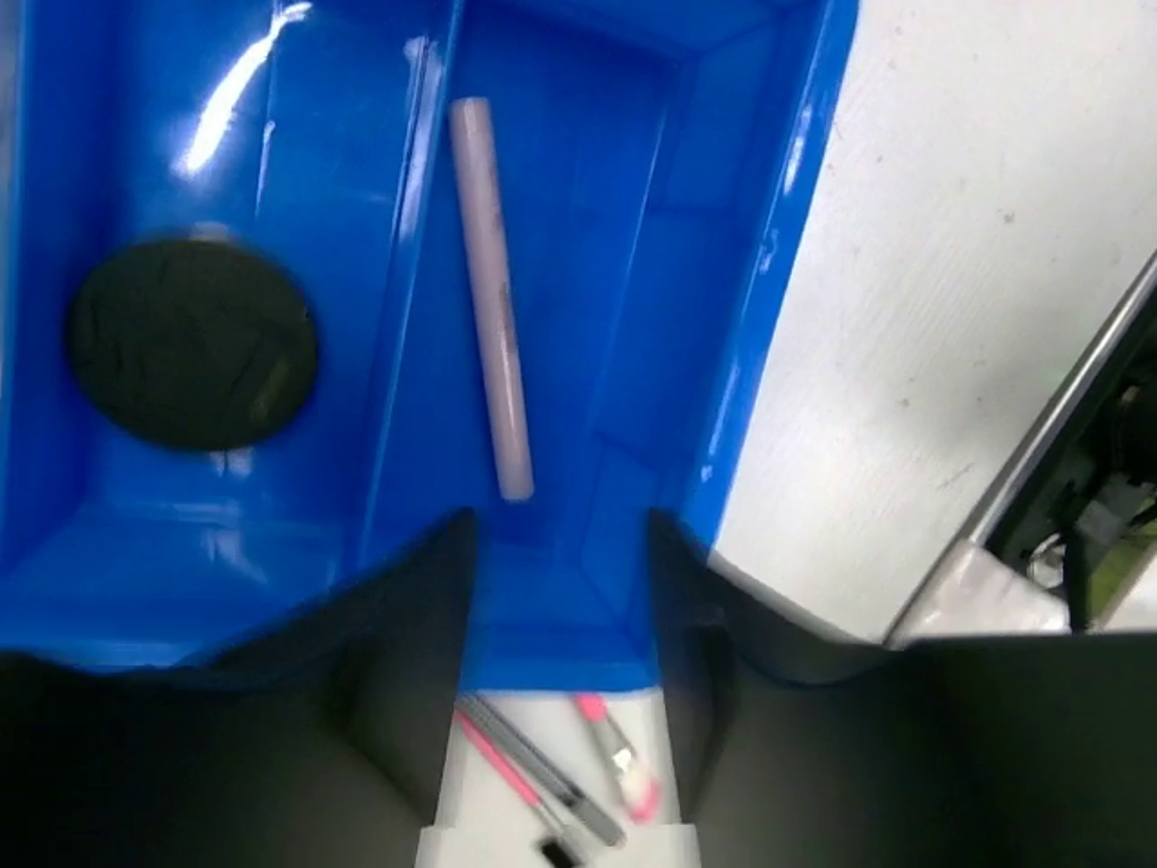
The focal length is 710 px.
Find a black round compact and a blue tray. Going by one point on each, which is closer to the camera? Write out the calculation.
Black round compact: at (190, 342), depth ~ 18.8 cm
Blue tray: at (660, 125), depth ~ 23.7 cm
Depths: 18.8 < 23.7
Answer: black round compact
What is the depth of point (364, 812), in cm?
7.1
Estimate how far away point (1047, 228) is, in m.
0.307
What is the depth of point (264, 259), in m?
0.190
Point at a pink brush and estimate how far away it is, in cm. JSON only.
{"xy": [633, 776], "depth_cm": 31.9}
